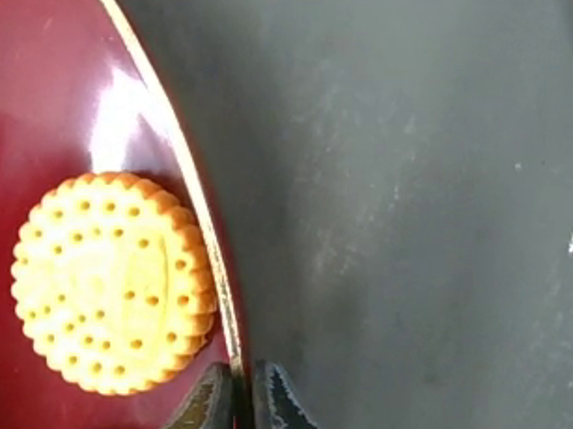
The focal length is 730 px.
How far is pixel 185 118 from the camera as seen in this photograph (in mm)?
156

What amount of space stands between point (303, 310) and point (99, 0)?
0.253 ft

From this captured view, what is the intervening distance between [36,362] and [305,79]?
0.090m

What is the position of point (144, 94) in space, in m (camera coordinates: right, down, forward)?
(-0.030, -0.025, 0.154)

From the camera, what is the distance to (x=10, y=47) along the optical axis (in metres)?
0.163

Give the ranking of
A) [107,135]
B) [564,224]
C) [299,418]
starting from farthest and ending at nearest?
[107,135] > [564,224] > [299,418]

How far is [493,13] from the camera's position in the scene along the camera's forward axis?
0.451 ft

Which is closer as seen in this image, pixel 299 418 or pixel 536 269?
pixel 299 418

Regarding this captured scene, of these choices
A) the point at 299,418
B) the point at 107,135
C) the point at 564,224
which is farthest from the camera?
the point at 107,135

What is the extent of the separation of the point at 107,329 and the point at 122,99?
0.158 feet

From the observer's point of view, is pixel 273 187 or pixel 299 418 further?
pixel 273 187

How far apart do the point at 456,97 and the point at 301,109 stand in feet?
0.099

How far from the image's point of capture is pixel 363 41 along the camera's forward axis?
14.5 centimetres

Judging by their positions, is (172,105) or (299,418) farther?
(172,105)

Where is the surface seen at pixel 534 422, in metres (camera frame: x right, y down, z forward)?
(0.048, 0.041, 0.141)

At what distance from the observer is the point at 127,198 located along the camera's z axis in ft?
0.480

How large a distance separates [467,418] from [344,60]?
0.075 meters

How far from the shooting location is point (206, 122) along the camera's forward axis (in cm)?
15.6

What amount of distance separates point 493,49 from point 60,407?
121 millimetres

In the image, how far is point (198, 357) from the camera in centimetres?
15.4

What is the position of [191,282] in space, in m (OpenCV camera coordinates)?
(-0.019, 0.013, 0.143)

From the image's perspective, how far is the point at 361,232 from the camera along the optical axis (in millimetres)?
148

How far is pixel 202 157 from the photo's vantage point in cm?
15.5
